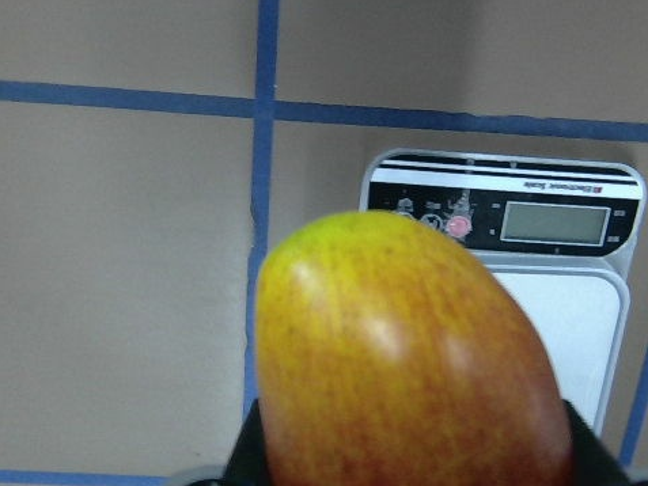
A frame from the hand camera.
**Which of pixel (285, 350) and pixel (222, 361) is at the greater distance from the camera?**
Pixel (222, 361).

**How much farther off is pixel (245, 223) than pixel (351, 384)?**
Approx. 23.5 centimeters.

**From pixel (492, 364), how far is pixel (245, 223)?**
Approx. 24.9 centimeters.

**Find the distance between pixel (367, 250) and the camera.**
Approx. 13.1 centimeters.

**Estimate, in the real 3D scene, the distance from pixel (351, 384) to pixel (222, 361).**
Approx. 28.0 centimeters.

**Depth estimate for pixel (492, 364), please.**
Approx. 11.8 centimeters.

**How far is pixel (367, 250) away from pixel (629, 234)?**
Approx. 26.6 centimeters.

